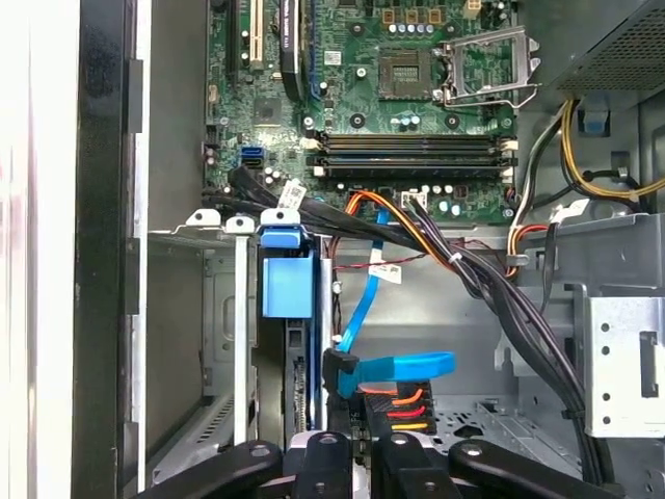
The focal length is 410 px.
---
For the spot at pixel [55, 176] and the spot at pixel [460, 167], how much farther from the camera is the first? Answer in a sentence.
The additional distance from the camera to the spot at pixel [55, 176], beyond the spot at pixel [460, 167], is 0.052 m.
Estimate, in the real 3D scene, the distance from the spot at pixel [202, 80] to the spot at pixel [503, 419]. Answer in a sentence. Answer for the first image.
The segment joining the spot at pixel [202, 80] and the spot at pixel [503, 419] has a length of 0.349 m.
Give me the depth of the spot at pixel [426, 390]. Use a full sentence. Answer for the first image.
The distance between the camera and the spot at pixel [426, 390] comes out to 0.189 m.
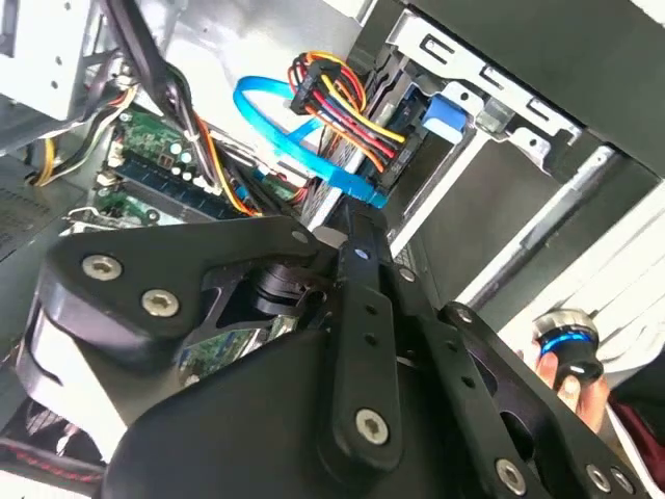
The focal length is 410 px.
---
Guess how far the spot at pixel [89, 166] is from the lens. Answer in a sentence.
The camera is separated from the spot at pixel [89, 166] by 0.346 m.
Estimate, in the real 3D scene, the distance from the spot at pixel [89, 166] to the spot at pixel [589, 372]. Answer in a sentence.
The spot at pixel [589, 372] lies at a distance from the spot at pixel [89, 166] of about 0.498 m.
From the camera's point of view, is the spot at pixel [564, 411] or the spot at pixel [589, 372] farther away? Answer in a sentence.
Of the spot at pixel [589, 372] and the spot at pixel [564, 411], the more remote from the camera is the spot at pixel [589, 372].
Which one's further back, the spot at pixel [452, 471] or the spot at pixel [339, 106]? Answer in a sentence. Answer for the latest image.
Between the spot at pixel [452, 471] and the spot at pixel [339, 106], the greater distance from the camera belongs to the spot at pixel [339, 106].
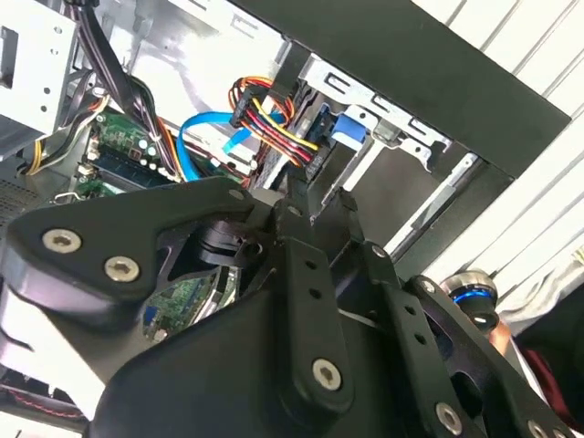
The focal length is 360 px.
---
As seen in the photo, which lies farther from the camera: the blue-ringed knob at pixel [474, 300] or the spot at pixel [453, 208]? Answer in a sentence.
Of the blue-ringed knob at pixel [474, 300] and the spot at pixel [453, 208], the camera is farther from the blue-ringed knob at pixel [474, 300].
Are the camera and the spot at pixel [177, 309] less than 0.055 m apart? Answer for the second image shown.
No
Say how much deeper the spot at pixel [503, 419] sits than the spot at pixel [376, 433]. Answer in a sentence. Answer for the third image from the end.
With the spot at pixel [376, 433] set to zero depth, the spot at pixel [503, 419] sits at 0.187 m.
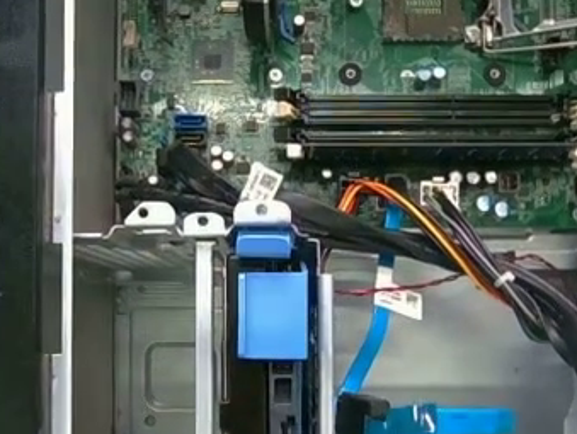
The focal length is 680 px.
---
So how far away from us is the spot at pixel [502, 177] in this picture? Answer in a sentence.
The camera depth at the spot at pixel [502, 177] is 0.351 m.
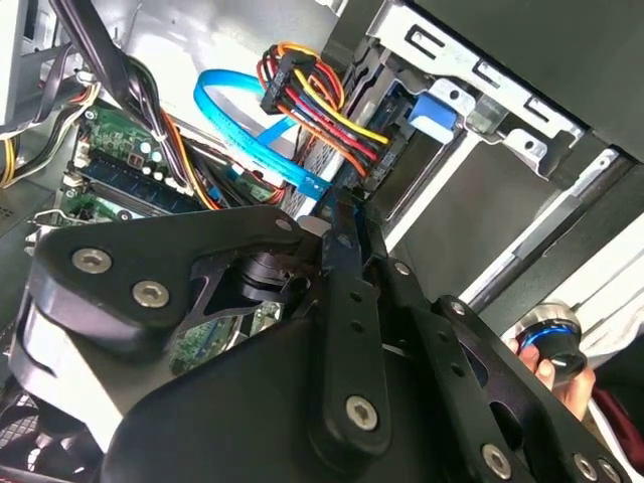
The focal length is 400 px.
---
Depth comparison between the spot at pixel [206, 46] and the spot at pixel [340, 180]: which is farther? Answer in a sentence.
Looking at the spot at pixel [206, 46] and the spot at pixel [340, 180], the one further back is the spot at pixel [206, 46].
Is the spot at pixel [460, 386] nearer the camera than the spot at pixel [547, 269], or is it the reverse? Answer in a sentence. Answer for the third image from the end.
The spot at pixel [460, 386] and the spot at pixel [547, 269] differ in depth, and the closer of them is the spot at pixel [460, 386].
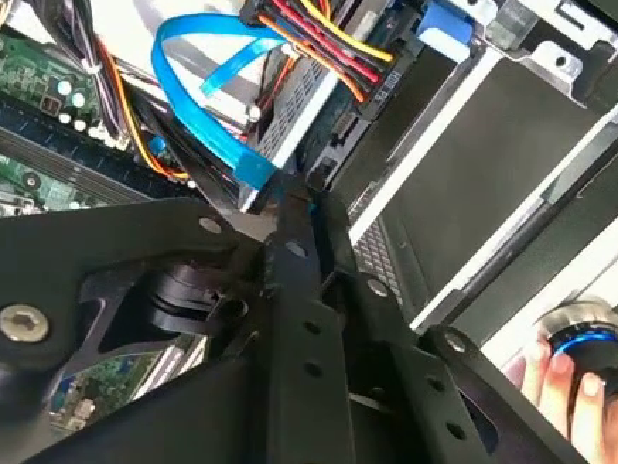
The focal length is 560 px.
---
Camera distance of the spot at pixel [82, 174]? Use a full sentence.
The distance between the camera and the spot at pixel [82, 174] comes out to 0.325 m.
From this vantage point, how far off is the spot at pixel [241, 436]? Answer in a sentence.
Looking through the camera, the spot at pixel [241, 436] is about 0.073 m away.
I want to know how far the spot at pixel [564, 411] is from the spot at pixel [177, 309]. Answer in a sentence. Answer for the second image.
The straight-line distance between the spot at pixel [564, 411] and the spot at pixel [177, 309] is 0.087 m.
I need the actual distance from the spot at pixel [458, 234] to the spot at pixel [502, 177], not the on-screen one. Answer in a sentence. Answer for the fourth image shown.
The spot at pixel [458, 234] and the spot at pixel [502, 177] are 0.063 m apart.
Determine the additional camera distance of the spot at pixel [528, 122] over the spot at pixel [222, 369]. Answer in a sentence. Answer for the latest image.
Depth-wise, the spot at pixel [528, 122] exceeds the spot at pixel [222, 369] by 0.168 m.
